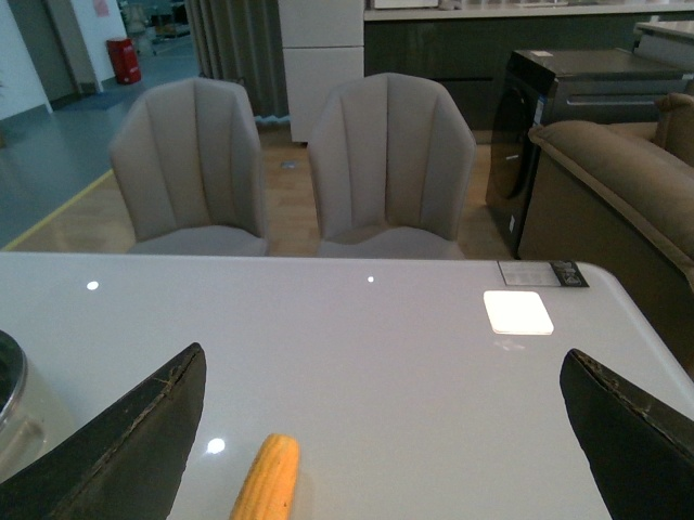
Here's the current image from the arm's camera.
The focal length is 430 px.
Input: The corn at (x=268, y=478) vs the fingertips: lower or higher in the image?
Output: lower
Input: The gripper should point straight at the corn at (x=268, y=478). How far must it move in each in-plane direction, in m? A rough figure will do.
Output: left by 0.08, then down by 0.28
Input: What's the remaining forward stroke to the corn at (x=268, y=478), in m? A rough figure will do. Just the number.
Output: 0.16
